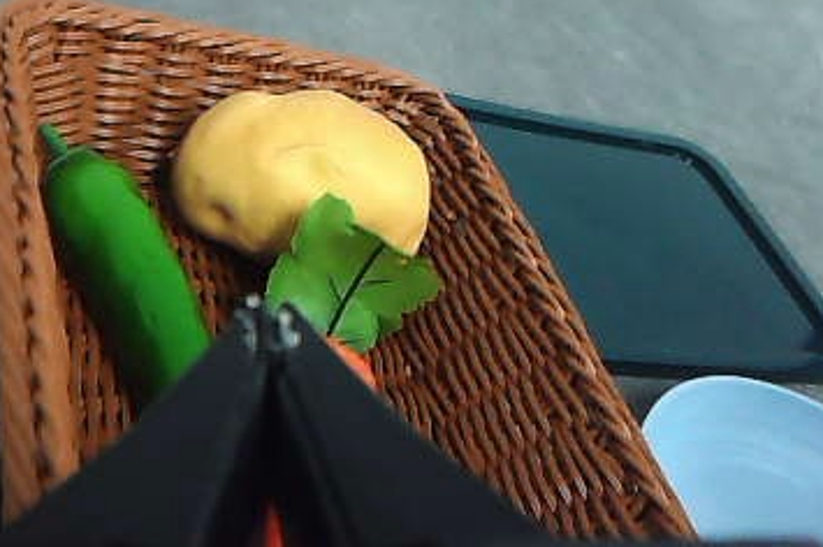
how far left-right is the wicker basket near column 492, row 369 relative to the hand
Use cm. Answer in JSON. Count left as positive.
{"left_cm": -7.5}
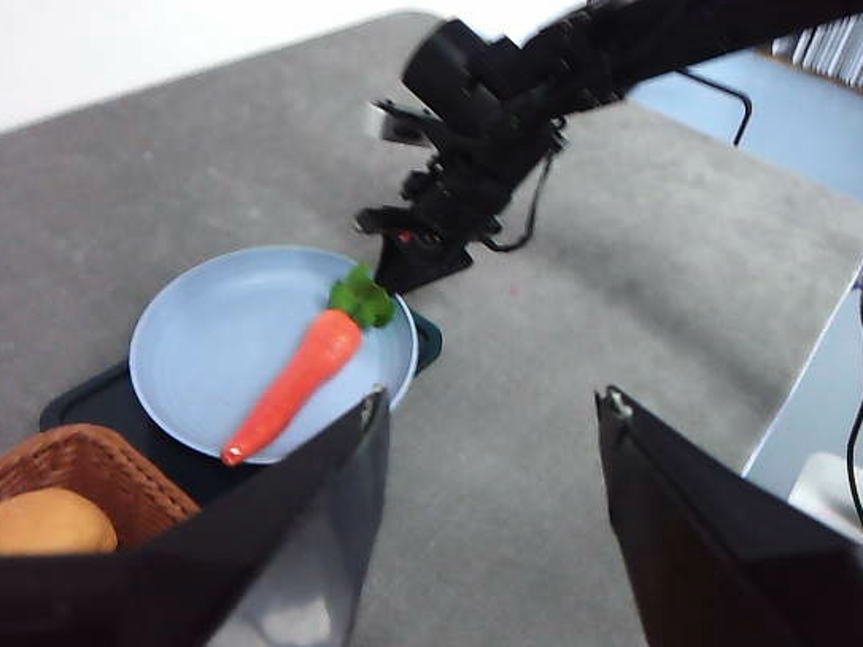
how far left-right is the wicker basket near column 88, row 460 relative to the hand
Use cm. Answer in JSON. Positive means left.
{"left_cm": 24.7}
